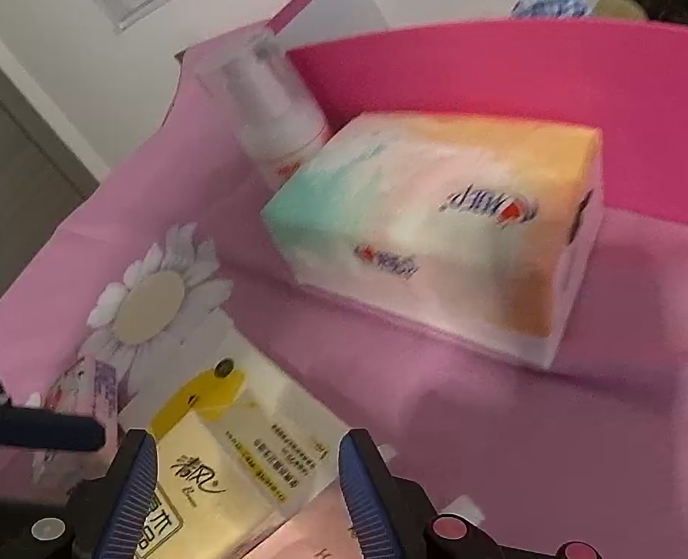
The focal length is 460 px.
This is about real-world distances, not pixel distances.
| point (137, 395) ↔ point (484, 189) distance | 19.4cm. |
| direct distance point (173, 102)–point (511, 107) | 54.0cm. |
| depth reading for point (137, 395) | 22.0cm. |
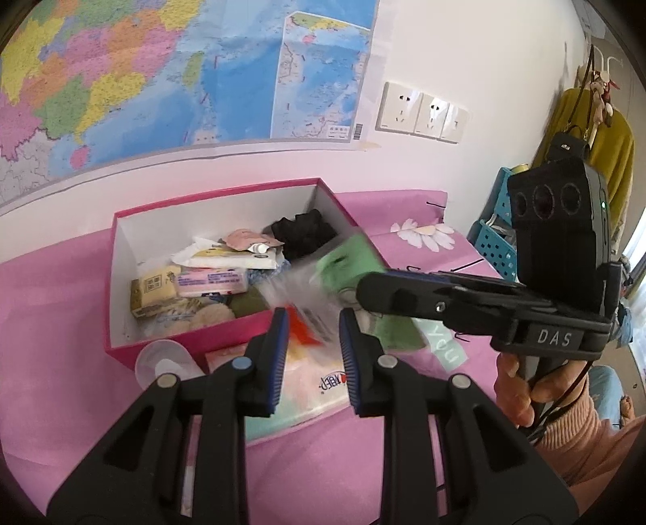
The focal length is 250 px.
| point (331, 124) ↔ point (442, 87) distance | 24.8cm. |
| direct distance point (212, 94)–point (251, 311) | 25.7cm. |
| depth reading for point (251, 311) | 23.9cm. |
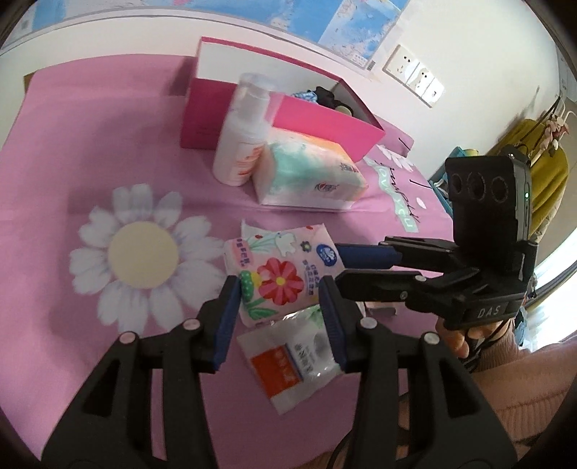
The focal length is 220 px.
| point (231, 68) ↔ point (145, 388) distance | 41.0cm. |
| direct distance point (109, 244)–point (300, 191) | 18.5cm. |
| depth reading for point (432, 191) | 50.1cm. |
